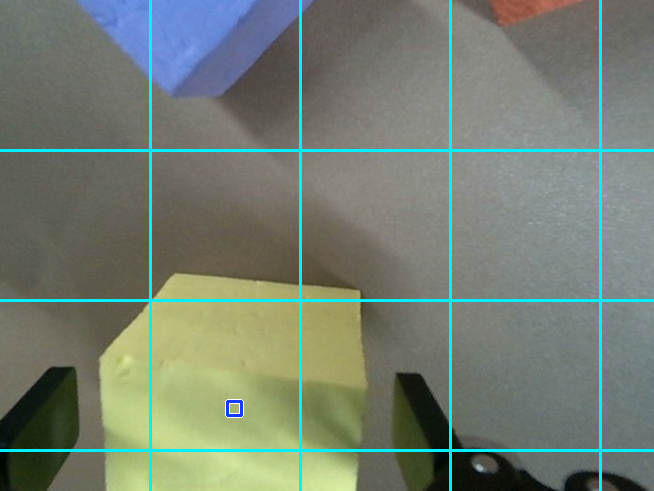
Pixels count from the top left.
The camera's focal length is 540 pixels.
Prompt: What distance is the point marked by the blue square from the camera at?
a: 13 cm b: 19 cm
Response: a

